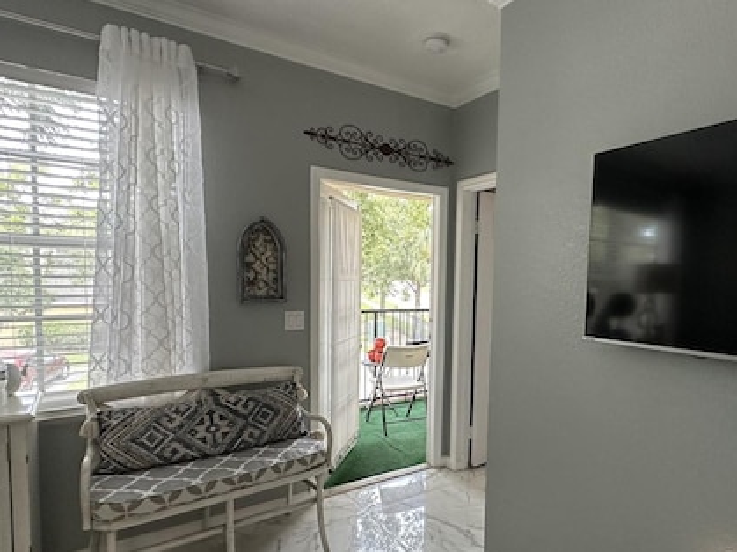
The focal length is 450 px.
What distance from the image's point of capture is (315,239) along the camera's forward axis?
280cm

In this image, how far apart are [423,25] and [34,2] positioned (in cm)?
172

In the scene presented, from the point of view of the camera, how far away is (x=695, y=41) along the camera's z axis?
125cm

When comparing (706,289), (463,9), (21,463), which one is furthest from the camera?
(463,9)

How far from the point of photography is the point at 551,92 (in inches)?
68.1

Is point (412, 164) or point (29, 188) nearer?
point (29, 188)

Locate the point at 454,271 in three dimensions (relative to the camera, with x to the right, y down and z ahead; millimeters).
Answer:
(645, -19, 3151)

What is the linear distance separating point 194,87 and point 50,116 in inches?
24.5

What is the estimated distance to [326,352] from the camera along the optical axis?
3.08 meters

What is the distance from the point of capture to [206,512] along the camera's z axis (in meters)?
2.40

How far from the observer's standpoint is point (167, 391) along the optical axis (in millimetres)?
2302

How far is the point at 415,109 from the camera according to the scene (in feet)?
10.2

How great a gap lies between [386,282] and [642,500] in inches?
245

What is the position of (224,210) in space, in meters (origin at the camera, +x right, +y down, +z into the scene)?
(-0.73, -0.33, 2.57)

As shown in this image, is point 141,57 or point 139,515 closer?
point 139,515

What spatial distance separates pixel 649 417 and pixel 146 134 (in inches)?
96.1

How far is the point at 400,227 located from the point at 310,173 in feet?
16.3

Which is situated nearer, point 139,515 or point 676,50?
point 676,50

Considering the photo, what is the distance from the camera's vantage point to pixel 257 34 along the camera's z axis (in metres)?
2.62

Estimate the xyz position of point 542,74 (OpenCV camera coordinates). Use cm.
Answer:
(71, -80, 177)

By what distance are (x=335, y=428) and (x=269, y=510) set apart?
0.95m

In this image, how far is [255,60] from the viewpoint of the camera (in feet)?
8.74

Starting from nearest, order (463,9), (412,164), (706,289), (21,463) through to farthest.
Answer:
(706,289)
(21,463)
(463,9)
(412,164)
